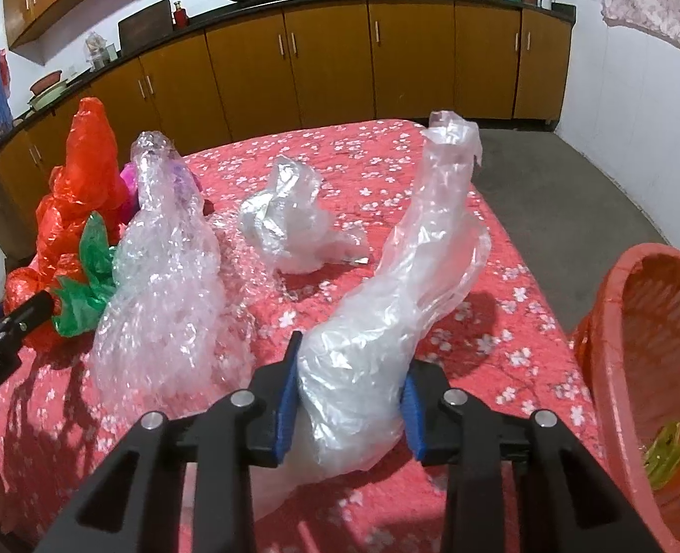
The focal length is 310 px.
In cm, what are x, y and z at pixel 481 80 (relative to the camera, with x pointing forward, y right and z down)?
(121.7, 71.9, -99.5)

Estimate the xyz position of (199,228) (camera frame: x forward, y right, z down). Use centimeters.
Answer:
(14.5, -7.2, -2.4)

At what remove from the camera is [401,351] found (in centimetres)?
9.2

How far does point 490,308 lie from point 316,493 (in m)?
0.126

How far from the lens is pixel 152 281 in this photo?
0.112m

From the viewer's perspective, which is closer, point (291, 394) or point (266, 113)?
point (291, 394)

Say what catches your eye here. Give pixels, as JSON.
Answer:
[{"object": "long clear plastic bag", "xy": [401, 298]}]

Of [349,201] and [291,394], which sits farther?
[349,201]

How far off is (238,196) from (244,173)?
43 mm

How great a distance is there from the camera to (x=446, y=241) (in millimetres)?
95

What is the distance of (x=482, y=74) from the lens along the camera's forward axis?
3.897ft

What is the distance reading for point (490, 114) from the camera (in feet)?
4.472

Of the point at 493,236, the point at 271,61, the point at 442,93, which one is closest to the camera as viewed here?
the point at 493,236

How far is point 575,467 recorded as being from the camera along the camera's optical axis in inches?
1.80

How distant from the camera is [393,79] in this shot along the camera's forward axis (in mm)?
1240

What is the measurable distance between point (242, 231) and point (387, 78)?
144.5cm

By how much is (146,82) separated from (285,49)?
73.7cm

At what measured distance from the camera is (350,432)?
86 millimetres
